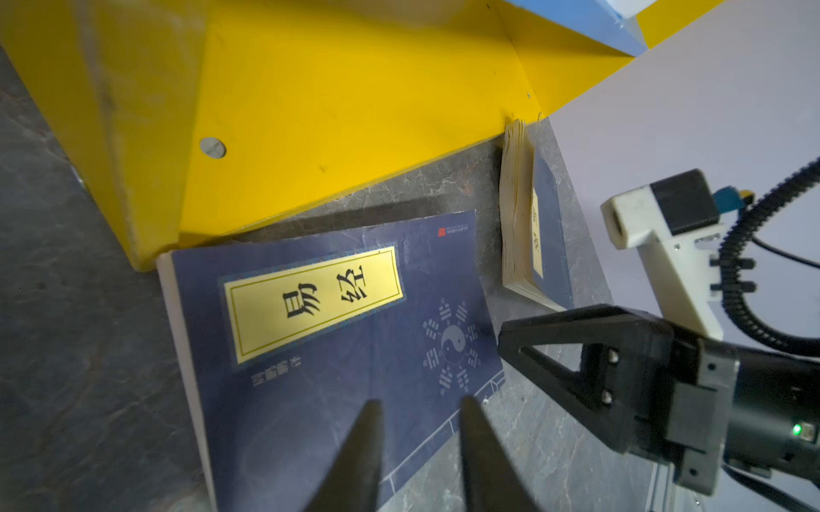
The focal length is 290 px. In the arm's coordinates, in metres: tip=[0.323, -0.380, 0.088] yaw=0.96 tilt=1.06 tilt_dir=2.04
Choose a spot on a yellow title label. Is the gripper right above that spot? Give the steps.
Yellow title label: pixel (324, 299)
Going straight down, the gripper lands at: (331, 408)
Error right in the picture ≈ -0.013 m
Error up in the picture ≈ 0.046 m
Picture right, in the arm's axes = (cos(yaw), sin(yaw)) = (cos(0.96), sin(0.96)) = (0.574, 0.819)
Picture up, in the arm's axes = (-sin(yaw), cos(yaw)) = (-0.819, 0.574)
Move = error right · picture right + error up · picture up = -0.013 · (0.574, 0.819) + 0.046 · (-0.819, 0.574) = (-0.045, 0.016) m
Target = tip + move = (0.323, -0.380) + (-0.045, 0.016) = (0.278, -0.364) m
Distance to move = √((-0.045)² + 0.016²) = 0.048 m
Lined up (within 0.02 m)? 0.048 ≥ 0.02, so no
